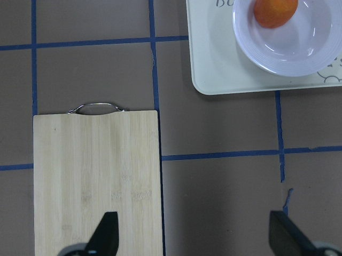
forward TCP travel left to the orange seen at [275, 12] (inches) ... 12.0
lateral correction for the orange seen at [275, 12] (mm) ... 167 to the right
